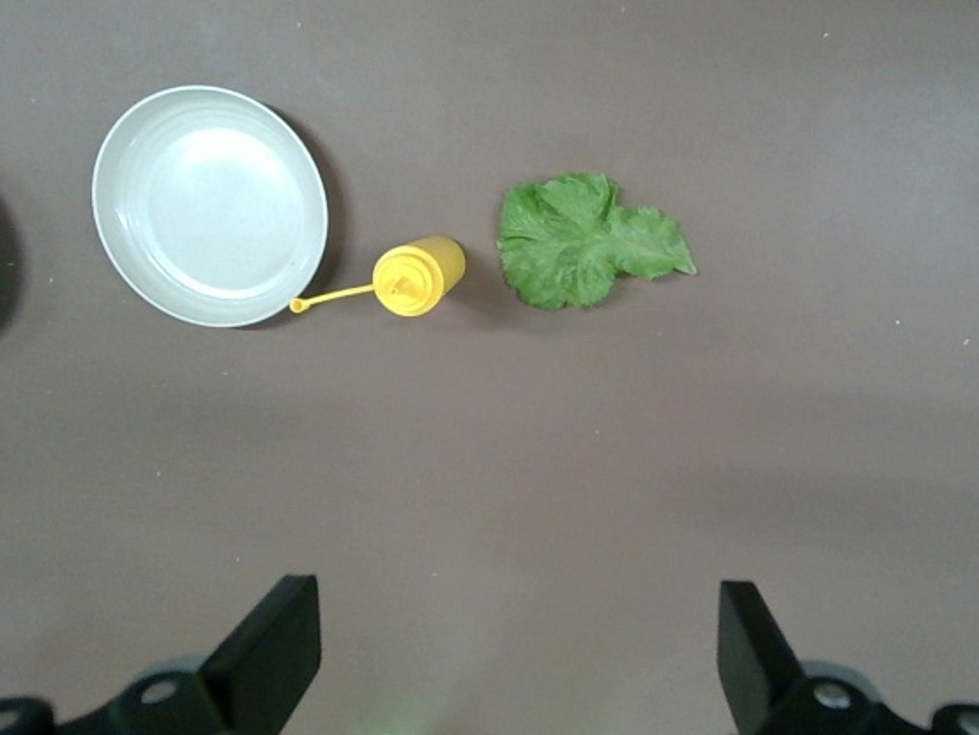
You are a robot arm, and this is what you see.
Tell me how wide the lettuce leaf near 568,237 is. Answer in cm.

About 10.3 centimetres, judging by the image.

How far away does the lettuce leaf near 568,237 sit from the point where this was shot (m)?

About 0.582 metres.

